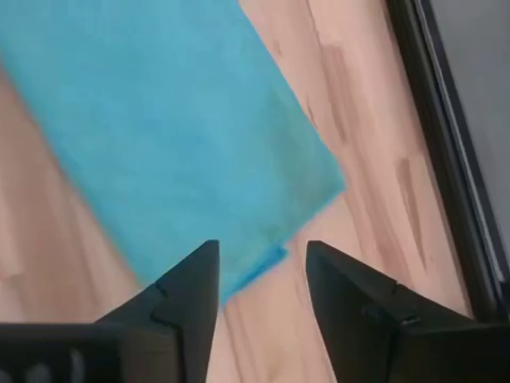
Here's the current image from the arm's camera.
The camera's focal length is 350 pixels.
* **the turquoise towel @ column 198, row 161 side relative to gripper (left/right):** left
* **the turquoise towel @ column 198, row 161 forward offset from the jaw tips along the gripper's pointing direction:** 14 centimetres
